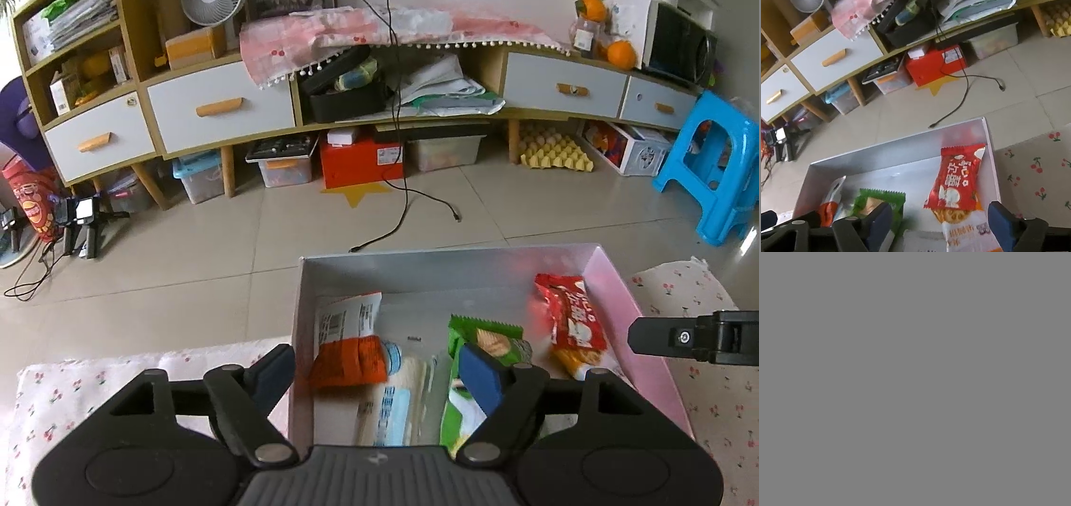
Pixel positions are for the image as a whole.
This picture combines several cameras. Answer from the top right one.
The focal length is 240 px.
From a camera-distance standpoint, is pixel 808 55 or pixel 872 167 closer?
pixel 872 167

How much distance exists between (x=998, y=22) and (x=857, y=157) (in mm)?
765

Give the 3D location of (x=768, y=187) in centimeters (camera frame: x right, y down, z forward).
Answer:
(-80.1, 30.2, 109.9)

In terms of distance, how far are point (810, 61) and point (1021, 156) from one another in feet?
3.006

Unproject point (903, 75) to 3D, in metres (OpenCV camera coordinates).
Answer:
(-0.056, -0.214, 1.016)

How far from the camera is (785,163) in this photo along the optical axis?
1.159 metres

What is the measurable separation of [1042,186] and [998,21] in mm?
776

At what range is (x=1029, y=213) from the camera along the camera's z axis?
0.193 m

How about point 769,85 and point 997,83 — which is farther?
point 769,85

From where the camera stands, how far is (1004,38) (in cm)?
88.5

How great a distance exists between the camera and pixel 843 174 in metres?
0.324

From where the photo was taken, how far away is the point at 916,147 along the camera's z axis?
28.1 centimetres

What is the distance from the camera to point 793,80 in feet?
3.164

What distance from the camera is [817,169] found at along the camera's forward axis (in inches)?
12.52

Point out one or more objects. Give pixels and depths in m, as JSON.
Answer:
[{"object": "red packet", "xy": [958, 181], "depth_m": 0.226}]

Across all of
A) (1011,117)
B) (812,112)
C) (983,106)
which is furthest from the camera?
(812,112)

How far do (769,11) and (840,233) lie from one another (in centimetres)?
110.9

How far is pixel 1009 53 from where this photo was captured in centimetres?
89.5
